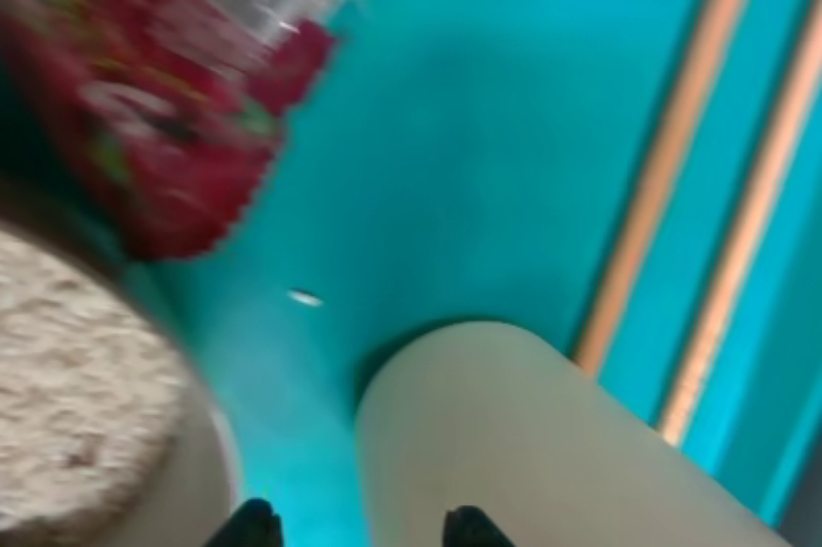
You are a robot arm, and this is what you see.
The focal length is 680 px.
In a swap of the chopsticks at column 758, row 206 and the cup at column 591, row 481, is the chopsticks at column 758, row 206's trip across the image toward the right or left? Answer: Left
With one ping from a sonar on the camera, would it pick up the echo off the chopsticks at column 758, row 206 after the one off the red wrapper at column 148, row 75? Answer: Yes
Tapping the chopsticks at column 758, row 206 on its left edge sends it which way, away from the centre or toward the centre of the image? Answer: Away from the centre
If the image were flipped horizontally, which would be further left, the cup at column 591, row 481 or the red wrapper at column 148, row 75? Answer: The cup
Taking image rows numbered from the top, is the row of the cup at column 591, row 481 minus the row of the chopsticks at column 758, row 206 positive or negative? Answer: Positive
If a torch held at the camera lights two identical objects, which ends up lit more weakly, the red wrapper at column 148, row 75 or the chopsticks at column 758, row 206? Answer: The chopsticks
